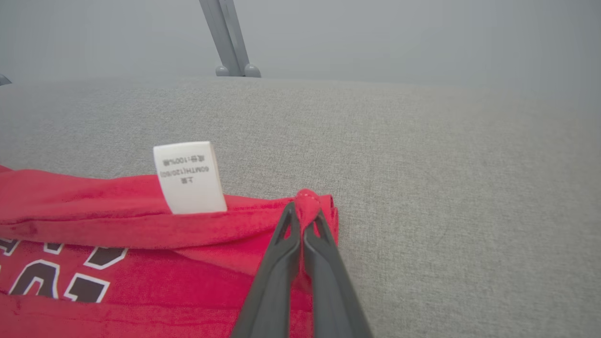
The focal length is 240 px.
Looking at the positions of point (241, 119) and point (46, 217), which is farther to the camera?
point (241, 119)

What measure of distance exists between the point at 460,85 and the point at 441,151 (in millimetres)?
405

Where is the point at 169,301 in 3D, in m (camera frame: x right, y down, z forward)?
(-0.074, 0.074, 0.125)

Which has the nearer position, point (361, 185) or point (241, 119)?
point (361, 185)

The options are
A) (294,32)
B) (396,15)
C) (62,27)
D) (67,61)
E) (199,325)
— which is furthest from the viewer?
(67,61)

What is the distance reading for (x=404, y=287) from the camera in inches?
5.01

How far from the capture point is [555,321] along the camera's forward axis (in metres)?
0.111

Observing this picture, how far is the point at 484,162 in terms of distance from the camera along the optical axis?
188 mm

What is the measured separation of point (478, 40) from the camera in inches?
17.20

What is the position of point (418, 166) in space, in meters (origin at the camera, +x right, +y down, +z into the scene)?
(0.093, -0.002, 0.187)

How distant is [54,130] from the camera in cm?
27.2

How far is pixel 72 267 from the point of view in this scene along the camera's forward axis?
0.464 ft

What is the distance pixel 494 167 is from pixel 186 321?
9.34 inches

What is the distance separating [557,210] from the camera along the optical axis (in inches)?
6.11

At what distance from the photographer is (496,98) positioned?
255 mm

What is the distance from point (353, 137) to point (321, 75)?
0.402 meters

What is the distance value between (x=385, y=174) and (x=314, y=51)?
1.445 feet
